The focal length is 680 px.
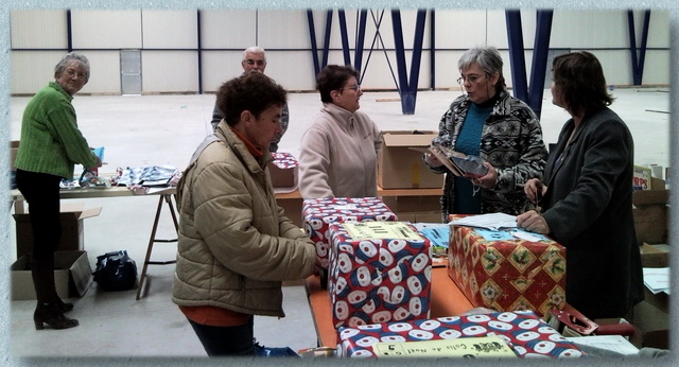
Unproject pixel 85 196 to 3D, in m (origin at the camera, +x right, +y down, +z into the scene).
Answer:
(-1.62, 0.08, 4.32)

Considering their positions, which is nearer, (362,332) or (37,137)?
(362,332)

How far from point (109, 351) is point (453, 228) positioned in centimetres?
223

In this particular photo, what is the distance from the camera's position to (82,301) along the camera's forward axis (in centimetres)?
435

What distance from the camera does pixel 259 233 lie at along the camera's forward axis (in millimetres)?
1774

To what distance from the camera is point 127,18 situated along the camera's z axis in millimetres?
19141

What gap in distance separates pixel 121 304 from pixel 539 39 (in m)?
4.12

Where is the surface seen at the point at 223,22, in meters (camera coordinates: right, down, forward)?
(-3.39, -4.69, 19.70)

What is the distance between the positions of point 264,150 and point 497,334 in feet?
2.71

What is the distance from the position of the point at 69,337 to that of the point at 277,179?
171 centimetres

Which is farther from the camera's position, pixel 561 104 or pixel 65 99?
pixel 65 99

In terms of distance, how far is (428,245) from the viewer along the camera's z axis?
1.69m

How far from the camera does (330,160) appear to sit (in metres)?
2.92

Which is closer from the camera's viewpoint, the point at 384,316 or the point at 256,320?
the point at 384,316

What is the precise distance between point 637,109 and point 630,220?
45.2 feet

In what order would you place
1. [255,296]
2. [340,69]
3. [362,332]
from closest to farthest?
[362,332], [255,296], [340,69]

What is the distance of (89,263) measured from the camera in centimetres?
501

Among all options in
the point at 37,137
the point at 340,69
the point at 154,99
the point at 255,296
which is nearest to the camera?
the point at 255,296

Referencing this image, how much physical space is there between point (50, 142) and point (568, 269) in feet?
8.93

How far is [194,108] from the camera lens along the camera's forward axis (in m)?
16.3

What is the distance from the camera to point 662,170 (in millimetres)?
4234

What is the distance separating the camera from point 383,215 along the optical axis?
213 centimetres

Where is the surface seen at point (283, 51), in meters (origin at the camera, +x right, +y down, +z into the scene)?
(-1.70, -4.03, 20.64)
